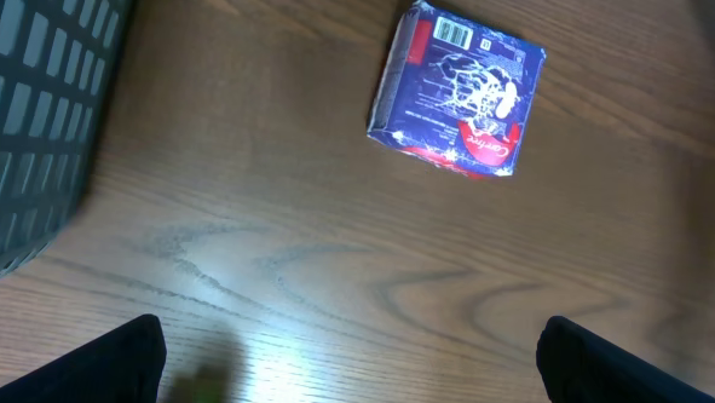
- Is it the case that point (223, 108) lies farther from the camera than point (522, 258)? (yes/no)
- no
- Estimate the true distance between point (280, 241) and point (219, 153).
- They're about 9.7 centimeters apart.
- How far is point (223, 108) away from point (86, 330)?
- Straight line: 23.1 centimeters.
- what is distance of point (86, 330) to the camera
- Around 33.9 centimeters.
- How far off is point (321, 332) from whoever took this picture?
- Somewhere near 38.2 centimeters.
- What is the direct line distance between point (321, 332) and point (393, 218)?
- I'd say 13.1 centimeters.
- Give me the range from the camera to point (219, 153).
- Looks like 35.1 centimeters.
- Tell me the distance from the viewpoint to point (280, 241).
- 36.8 centimeters, roughly.
